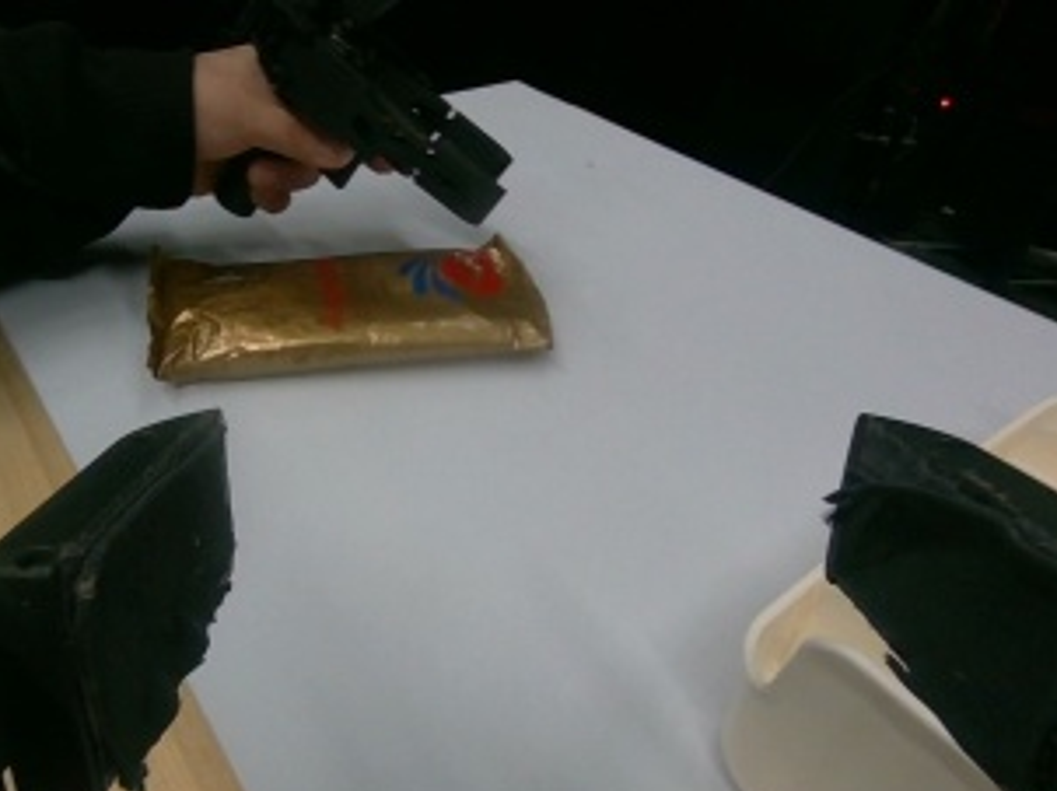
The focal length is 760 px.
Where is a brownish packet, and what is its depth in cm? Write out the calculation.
Position in the image: (250, 320)
Edges: (150, 319), (541, 299)
Span in pixels = √((541 - 150)² + (319 - 299)²) = 392 px
True span ≈ 19.1 cm
Depth = focal length × true span / span in pixels = 760 × 19.1 / 392 = 37.0 cm
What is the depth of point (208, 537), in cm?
8.6
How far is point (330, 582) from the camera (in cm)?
27.4
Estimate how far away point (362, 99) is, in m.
0.33
